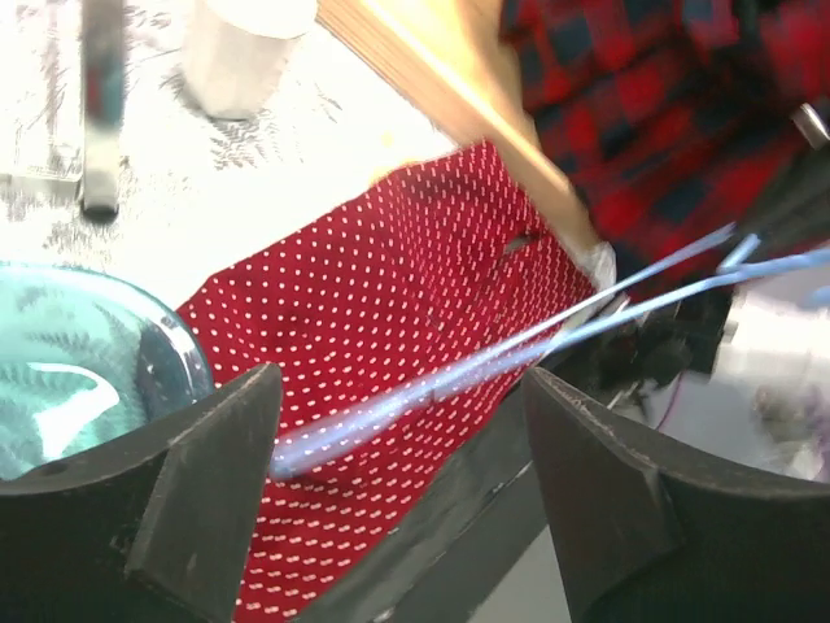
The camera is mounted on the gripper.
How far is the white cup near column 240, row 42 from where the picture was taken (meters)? 0.342 metres
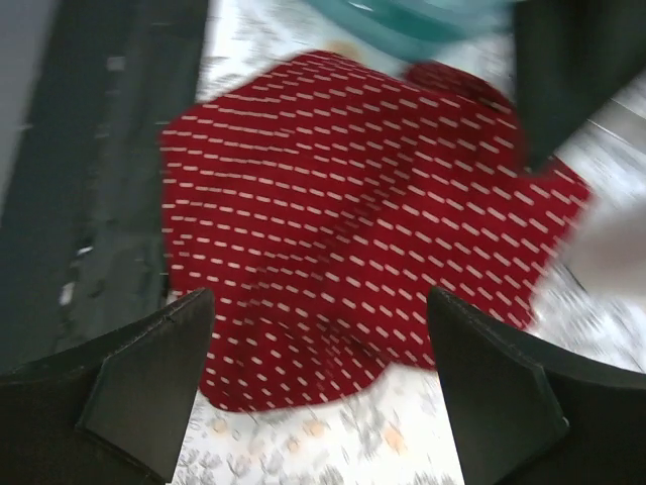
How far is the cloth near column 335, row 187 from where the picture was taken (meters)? 0.288 metres
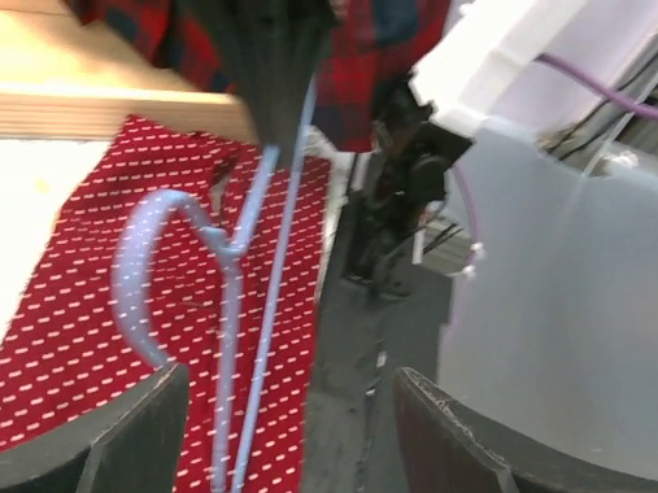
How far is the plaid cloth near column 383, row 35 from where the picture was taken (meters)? 0.411 metres
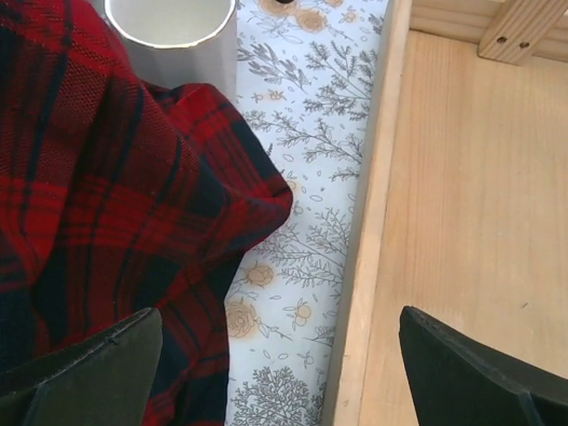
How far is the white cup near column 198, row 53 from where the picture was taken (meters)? 0.268 metres
